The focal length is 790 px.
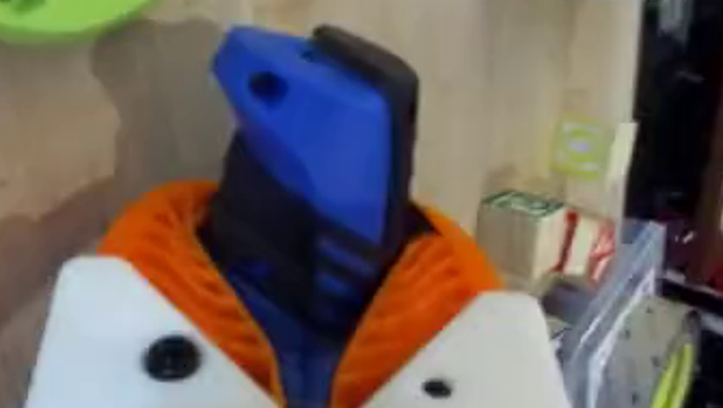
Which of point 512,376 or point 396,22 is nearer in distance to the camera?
point 512,376

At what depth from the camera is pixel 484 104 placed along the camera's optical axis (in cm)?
34.5

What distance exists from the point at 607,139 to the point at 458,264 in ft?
0.816

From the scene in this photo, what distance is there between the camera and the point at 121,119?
19.2 centimetres

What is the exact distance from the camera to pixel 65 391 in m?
0.126

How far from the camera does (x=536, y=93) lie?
384 mm

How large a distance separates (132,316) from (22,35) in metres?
0.058

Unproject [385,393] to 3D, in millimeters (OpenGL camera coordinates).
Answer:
(4, -31, -134)

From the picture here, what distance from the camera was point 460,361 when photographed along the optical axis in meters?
0.143

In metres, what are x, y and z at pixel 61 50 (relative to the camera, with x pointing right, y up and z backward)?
(-0.068, 0.035, -0.173)

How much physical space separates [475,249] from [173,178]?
0.083 metres

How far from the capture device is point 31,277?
18.3 cm

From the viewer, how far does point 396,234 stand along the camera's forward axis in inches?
6.45

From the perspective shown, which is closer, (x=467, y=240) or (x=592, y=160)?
(x=467, y=240)

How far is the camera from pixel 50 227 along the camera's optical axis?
183mm

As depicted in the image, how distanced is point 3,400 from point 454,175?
207mm

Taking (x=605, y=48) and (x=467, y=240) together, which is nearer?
(x=467, y=240)

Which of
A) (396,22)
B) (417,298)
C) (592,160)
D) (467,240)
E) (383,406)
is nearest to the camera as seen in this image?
(383,406)

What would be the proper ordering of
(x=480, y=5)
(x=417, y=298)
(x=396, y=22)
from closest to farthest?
(x=417, y=298) < (x=396, y=22) < (x=480, y=5)

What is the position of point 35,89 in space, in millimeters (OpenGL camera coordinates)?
(-73, 26, -170)

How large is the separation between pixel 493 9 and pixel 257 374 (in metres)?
0.229

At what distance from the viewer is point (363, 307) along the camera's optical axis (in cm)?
17.2

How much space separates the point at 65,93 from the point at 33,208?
28 millimetres
